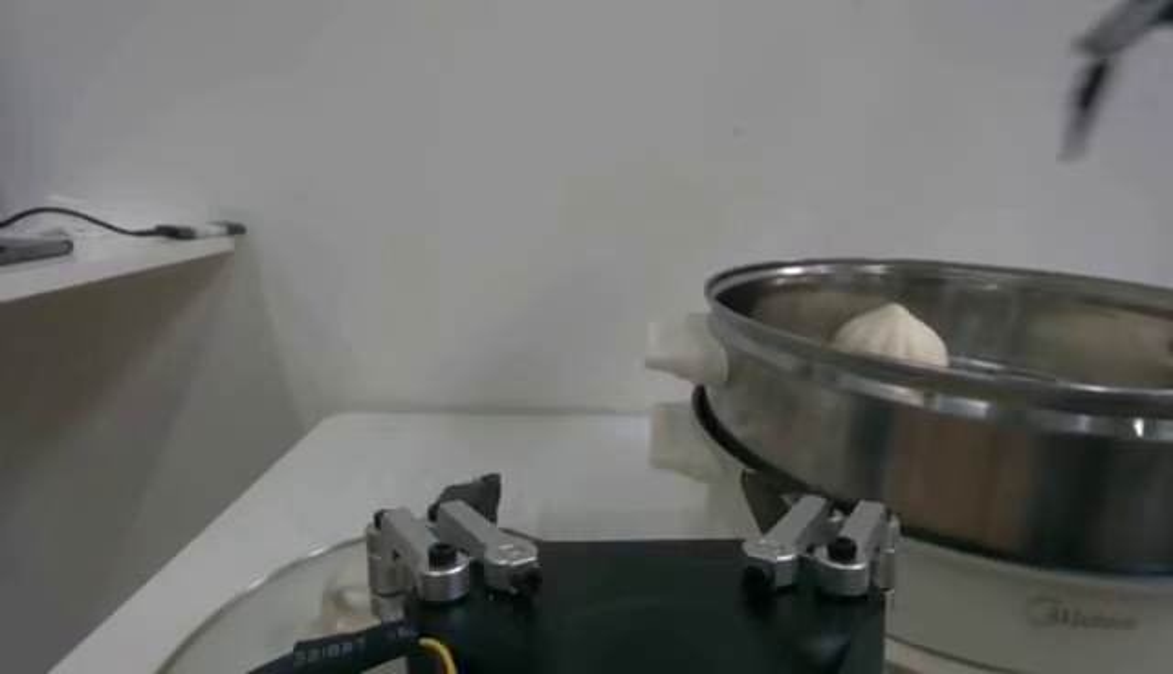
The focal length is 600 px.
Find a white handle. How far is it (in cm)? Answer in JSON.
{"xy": [682, 352], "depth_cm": 32.9}
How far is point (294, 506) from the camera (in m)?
0.528
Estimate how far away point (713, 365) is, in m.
0.321
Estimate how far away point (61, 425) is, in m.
0.742
